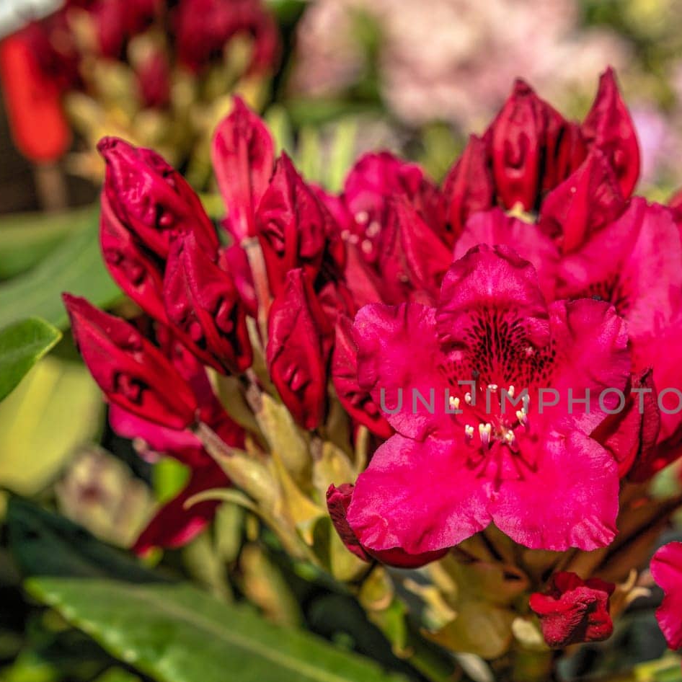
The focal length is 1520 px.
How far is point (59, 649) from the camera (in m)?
0.36
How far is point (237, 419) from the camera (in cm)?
26.9
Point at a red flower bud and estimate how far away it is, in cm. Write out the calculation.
Pixel: (145, 220)
Opposite edges: (140, 149), (156, 317)
Span in the image = sqrt((156 - 140)^2 + (317 - 149)^2) = 169 px
True span: about 2.8 cm
Depth = focal length * true span / span in the image = 1520 * 2.8 / 169 = 25.2 cm
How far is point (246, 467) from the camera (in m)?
0.27
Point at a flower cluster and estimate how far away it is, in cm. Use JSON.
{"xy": [523, 388], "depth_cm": 25.2}
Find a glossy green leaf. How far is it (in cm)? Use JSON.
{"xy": [224, 648], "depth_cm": 31.4}
